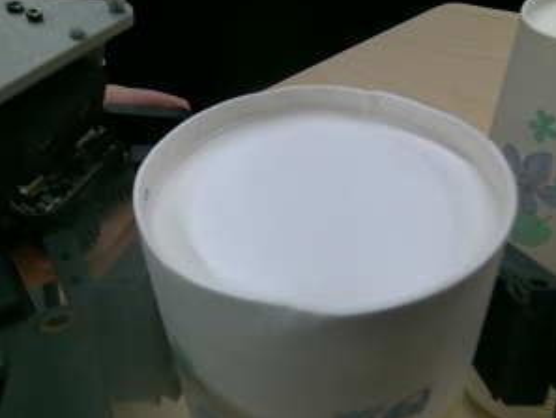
depth at the spot at pixel (512,98): 4.5 in.
line length the spot at pixel (512,98) to the spot at pixel (532,139): 0.5 in.
distance camera to the spot at pixel (532,139): 4.3 in.
distance from the spot at pixel (72,162) to the spot at pixel (32,74): 1.7 in.
far object the spot at pixel (25,312) vs the spot at pixel (395,402): The spot at pixel (25,312).
distance between the spot at pixel (395,402) and the spot at pixel (25,312): 4.2 in.
